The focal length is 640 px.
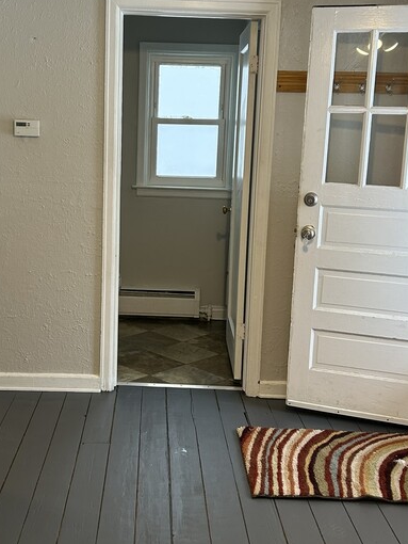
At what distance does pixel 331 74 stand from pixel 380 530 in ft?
6.45

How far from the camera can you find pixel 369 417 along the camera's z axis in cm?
325

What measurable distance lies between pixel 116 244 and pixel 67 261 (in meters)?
0.27

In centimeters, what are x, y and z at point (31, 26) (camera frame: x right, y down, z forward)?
(-86, -122, 306)

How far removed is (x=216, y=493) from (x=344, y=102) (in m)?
1.86

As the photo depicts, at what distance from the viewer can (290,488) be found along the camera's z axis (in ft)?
8.60

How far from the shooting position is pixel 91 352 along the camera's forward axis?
342cm

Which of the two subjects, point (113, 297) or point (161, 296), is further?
point (161, 296)

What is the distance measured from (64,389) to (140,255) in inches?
66.1

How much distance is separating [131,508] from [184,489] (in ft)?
0.83

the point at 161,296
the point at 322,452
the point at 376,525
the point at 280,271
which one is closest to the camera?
the point at 376,525

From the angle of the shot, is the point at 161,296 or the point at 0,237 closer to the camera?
the point at 0,237

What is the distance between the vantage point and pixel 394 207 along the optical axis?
307 centimetres

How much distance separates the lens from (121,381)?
3.65 metres

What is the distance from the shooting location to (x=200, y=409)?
10.9 feet

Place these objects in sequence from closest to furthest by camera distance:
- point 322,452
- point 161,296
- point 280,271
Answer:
point 322,452 → point 280,271 → point 161,296

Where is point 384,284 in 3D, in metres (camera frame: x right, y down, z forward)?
(0.86, 0.06, 3.14)

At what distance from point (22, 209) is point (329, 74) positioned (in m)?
1.66

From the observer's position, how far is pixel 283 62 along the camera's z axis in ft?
10.5

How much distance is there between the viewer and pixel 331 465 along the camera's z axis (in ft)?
9.21

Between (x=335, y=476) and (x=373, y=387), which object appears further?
(x=373, y=387)

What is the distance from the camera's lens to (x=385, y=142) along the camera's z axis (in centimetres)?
307

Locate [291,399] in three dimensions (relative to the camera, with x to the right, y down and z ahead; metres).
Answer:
(0.44, 0.65, 3.34)
